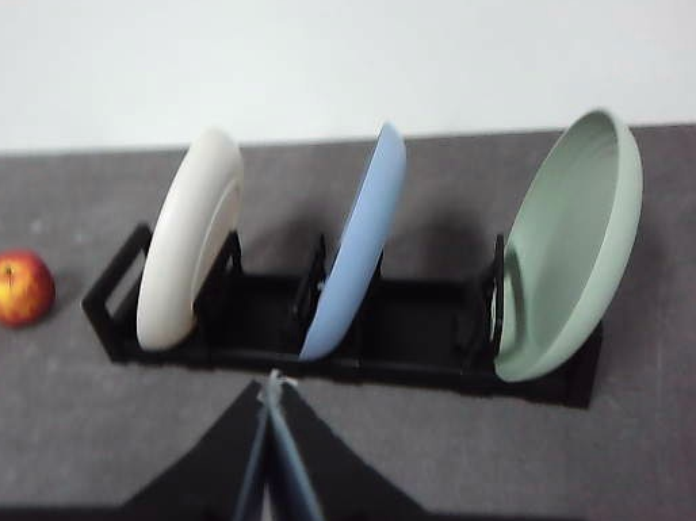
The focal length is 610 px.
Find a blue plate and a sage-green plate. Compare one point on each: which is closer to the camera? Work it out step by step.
Blue plate: at (368, 222), depth ~ 38.4 cm
Sage-green plate: at (570, 240), depth ~ 45.0 cm
Compare the depths: 38.4 < 45.0
Answer: blue plate
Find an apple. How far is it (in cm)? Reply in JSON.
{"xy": [14, 283], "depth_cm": 58.7}
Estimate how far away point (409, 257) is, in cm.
60.7
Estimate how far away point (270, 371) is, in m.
0.523
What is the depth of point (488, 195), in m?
0.656
